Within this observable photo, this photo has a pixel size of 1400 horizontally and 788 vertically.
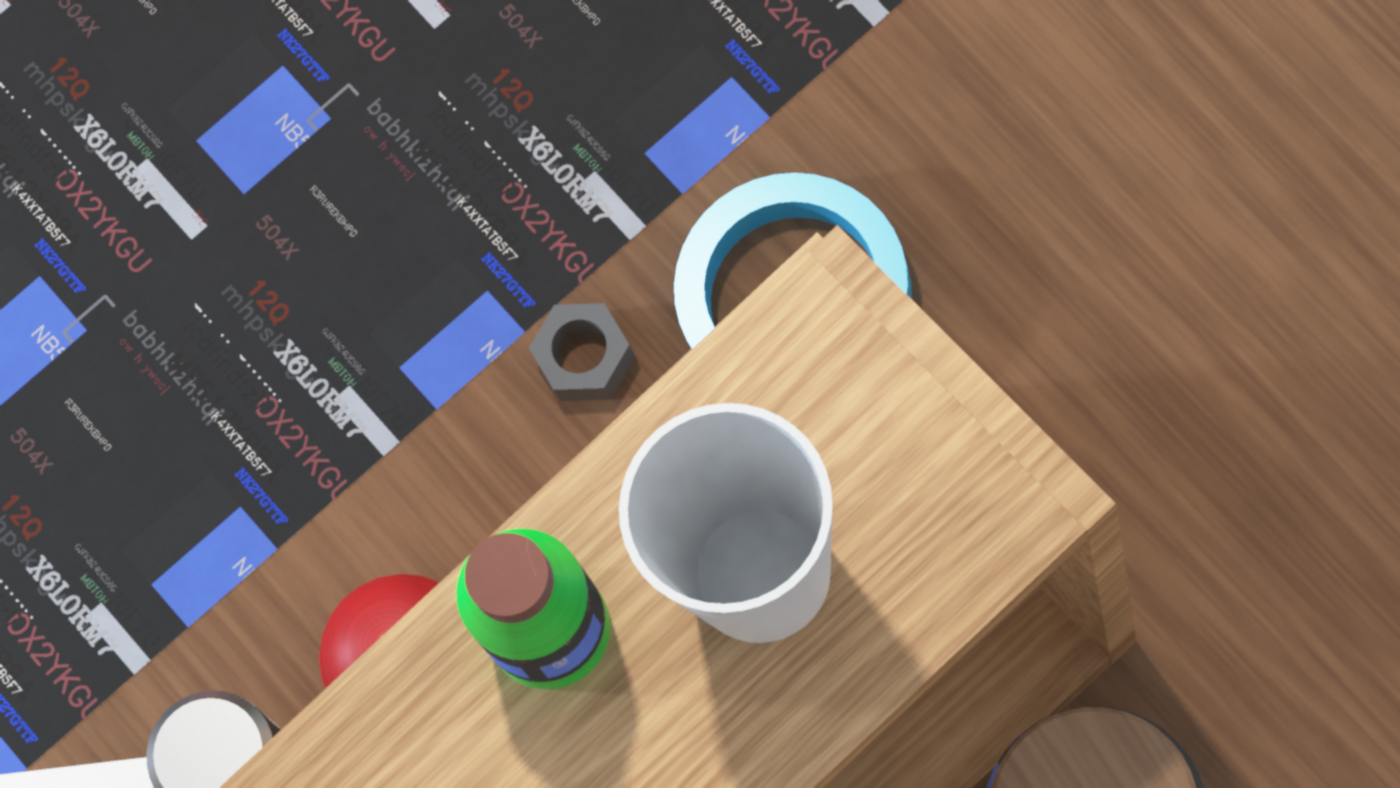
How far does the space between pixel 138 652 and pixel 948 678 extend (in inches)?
45.59

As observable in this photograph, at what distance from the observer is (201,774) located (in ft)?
5.81

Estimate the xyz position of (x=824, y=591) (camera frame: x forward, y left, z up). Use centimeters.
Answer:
(160.9, -4.6, -7.3)

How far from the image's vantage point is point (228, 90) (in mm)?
3008

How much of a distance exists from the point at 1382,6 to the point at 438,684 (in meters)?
0.57

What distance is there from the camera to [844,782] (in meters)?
1.86

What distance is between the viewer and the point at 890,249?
190.4 cm

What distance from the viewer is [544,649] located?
156.8cm

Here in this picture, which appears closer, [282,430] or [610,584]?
[610,584]

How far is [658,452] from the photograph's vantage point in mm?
1543

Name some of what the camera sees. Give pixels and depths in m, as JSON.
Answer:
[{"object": "nut", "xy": [569, 326], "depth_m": 1.924}]

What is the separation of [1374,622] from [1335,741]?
0.177 feet

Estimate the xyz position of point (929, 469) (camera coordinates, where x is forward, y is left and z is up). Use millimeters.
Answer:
(1634, -86, -28)

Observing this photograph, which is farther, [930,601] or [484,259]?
[484,259]

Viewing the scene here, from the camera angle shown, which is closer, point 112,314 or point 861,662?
point 861,662

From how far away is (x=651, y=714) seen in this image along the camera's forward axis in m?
1.62

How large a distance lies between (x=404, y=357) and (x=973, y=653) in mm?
1133

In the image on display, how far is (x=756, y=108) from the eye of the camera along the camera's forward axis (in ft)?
9.70
